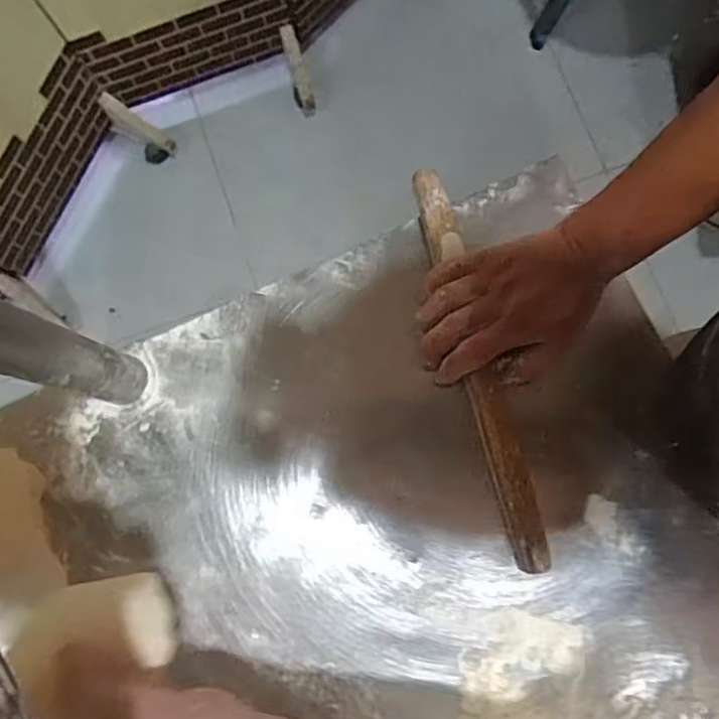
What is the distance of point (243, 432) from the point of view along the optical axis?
477 millimetres

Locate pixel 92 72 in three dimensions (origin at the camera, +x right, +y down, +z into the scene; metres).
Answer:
(-0.457, -0.491, 1.055)

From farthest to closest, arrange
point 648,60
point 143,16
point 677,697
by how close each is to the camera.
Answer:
point 648,60 > point 143,16 > point 677,697

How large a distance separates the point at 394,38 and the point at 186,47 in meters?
0.50

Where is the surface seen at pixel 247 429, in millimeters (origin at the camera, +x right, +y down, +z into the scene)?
(-87, 54, 478)

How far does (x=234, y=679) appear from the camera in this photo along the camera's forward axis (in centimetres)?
44.6

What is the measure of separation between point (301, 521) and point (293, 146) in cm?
110.9

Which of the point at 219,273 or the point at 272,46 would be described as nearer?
the point at 272,46

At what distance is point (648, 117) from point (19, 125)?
1233 millimetres

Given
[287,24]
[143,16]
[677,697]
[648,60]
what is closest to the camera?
[677,697]

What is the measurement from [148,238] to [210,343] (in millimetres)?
885

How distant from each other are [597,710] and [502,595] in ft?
0.32

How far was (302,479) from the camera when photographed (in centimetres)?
47.2

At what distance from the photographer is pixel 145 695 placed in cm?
33.7

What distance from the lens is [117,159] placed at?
121.1 cm

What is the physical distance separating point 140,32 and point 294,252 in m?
0.53

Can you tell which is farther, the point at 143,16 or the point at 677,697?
the point at 143,16

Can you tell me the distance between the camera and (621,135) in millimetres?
1367

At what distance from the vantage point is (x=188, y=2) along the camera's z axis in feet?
3.30

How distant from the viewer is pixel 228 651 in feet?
1.48

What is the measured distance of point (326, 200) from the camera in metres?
1.43

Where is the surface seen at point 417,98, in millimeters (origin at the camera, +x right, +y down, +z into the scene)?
(135, -608, 1438)
